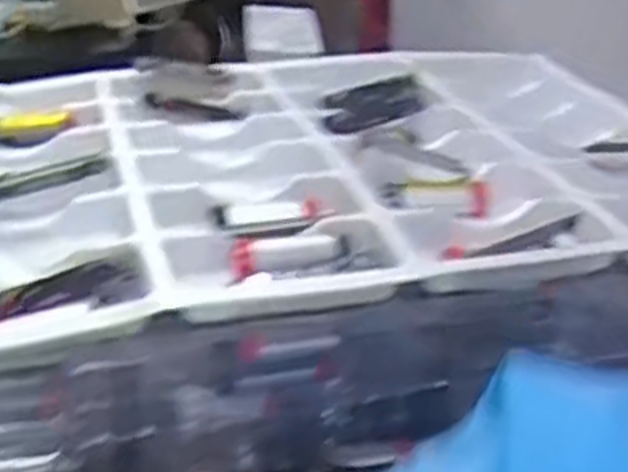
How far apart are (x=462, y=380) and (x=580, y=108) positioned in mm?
289

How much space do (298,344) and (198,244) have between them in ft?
0.210

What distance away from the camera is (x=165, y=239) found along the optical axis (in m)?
0.427

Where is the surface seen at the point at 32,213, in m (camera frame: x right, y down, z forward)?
(-0.139, -0.011, 0.470)

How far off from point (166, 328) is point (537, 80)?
398 millimetres

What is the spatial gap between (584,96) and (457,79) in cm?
9.2

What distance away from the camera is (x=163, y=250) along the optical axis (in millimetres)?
421

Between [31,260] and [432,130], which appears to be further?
[432,130]

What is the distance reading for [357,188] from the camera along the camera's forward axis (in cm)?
49.0

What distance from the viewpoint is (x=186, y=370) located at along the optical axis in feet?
1.345

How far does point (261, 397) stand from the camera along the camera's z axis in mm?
427

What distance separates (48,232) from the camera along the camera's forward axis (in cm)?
45.7

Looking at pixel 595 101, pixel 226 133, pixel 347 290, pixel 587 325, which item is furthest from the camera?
pixel 595 101

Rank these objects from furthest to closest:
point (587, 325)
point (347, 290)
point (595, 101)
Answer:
point (595, 101), point (587, 325), point (347, 290)

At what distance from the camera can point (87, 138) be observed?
56.3 centimetres

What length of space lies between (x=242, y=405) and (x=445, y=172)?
176mm

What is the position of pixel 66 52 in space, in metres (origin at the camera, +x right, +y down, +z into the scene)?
(-0.251, -0.186, 0.960)

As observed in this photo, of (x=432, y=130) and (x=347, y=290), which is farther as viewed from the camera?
(x=432, y=130)

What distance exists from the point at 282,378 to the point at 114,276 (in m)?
0.087

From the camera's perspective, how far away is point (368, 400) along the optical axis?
413mm

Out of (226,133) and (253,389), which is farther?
(226,133)

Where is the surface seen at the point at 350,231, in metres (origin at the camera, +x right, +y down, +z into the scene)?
(0.017, -0.002, 0.453)

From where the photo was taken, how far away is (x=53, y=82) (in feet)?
2.086
